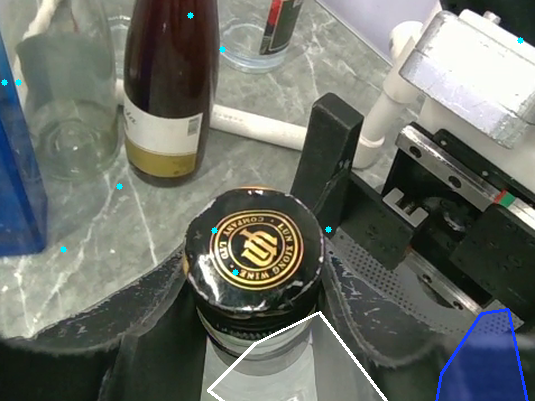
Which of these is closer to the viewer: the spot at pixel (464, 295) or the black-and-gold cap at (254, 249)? black-and-gold cap at (254, 249)
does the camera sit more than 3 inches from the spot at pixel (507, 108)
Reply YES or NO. YES
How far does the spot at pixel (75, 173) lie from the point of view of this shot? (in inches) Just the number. 17.6
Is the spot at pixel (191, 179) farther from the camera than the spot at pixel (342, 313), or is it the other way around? spot at pixel (191, 179)
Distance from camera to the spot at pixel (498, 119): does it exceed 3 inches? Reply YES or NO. YES
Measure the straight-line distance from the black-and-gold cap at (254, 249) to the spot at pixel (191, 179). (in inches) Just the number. 15.1
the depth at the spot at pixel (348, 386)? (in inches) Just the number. 2.7
